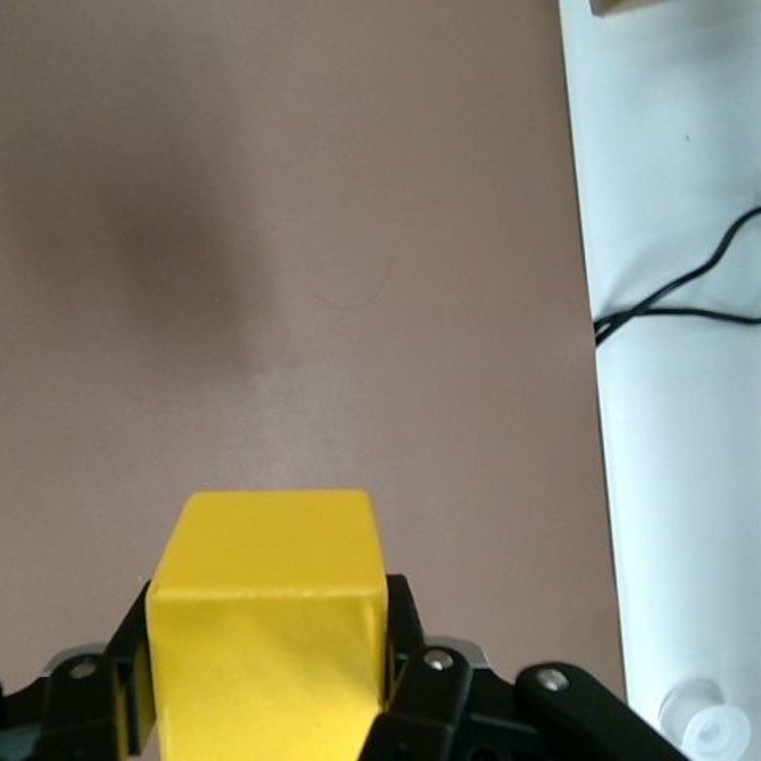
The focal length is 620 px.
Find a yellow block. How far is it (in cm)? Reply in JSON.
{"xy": [268, 587], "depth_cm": 12.5}
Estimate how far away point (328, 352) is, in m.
0.407
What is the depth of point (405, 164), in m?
0.397
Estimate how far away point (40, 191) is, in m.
0.364
